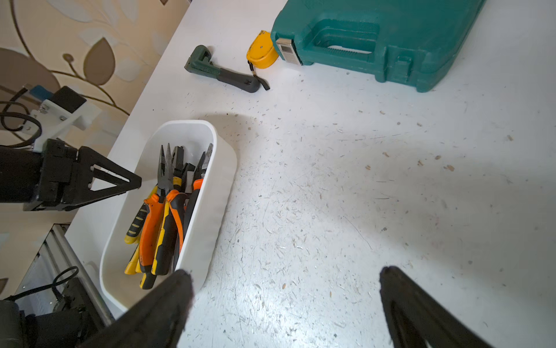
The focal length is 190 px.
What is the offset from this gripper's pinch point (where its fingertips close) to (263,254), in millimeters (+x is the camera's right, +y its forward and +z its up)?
(-23, 157, -51)

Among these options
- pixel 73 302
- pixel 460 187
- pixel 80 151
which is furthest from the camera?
pixel 73 302

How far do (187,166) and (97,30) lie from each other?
0.465 m

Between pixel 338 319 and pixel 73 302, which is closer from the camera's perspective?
pixel 338 319

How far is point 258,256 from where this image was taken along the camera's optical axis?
254 mm

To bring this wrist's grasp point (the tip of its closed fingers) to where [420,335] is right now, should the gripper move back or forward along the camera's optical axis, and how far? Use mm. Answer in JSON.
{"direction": "back", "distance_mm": 30}

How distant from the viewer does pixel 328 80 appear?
0.289 m

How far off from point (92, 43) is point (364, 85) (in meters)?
0.651

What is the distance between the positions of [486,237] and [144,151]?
44.4 centimetres

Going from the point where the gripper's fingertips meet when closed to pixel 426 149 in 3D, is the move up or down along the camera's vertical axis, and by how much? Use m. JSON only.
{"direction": "up", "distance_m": 0.072}

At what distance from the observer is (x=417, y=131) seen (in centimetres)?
22.2

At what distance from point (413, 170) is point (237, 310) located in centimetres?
26.1

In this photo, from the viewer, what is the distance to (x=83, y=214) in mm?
469

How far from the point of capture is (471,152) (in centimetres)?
19.7

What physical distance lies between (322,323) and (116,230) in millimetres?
320

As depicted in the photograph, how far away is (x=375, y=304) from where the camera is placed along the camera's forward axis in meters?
0.192

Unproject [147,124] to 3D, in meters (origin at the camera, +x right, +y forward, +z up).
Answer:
(-0.319, 0.462, 0.102)

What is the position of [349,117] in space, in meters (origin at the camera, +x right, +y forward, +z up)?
(0.090, 0.260, 0.065)

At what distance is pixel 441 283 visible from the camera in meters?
0.177

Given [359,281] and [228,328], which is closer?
[359,281]

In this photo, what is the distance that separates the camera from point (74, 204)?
249mm

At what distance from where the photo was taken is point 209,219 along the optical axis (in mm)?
262

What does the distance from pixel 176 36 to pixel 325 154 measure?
0.557m

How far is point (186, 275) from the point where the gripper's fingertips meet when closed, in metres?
0.049

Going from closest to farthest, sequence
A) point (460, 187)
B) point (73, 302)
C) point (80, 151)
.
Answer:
point (460, 187), point (80, 151), point (73, 302)

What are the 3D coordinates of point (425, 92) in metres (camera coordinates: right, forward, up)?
(0.170, 0.230, 0.085)

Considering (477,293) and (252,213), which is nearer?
(477,293)
